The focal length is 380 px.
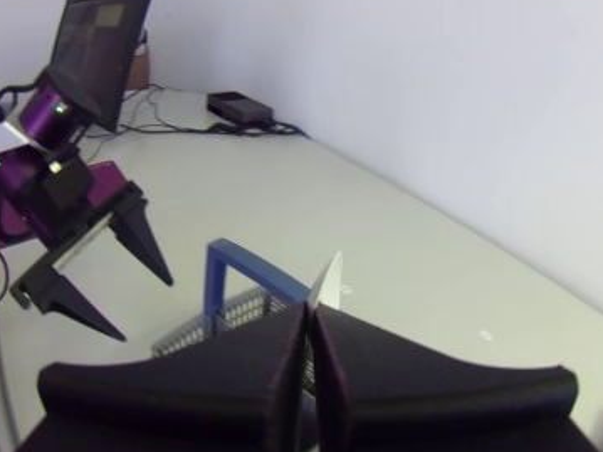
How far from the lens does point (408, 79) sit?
2.659ft

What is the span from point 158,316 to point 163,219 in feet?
0.799

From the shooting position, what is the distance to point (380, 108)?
0.899 metres

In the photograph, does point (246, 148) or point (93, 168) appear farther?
point (246, 148)

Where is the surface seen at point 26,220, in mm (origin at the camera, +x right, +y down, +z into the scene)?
(-245, -2, 275)

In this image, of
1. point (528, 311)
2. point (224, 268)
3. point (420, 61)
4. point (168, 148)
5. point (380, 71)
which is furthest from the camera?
point (168, 148)

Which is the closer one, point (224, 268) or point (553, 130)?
point (224, 268)

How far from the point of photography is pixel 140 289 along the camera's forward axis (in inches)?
20.56

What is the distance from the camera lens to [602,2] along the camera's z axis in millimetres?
424

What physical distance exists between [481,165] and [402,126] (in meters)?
0.219

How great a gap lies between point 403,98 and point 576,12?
1.487ft

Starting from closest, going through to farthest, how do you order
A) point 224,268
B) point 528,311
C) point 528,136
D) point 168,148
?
point 224,268 → point 528,311 → point 528,136 → point 168,148

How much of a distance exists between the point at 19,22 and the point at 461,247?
2774 millimetres

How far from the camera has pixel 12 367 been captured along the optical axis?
1.179 feet

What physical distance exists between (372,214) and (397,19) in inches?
18.22

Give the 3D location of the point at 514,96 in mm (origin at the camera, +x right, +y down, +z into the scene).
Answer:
(416, -251, 632)

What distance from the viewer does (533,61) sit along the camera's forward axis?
0.577m

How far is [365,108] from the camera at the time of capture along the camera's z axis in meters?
0.936

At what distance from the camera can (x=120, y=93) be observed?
834 mm

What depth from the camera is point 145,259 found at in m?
0.340

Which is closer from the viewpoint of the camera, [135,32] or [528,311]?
[528,311]

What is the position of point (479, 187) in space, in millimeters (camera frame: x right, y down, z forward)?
(381, -81, 754)

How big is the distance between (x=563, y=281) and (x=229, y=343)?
0.804 metres
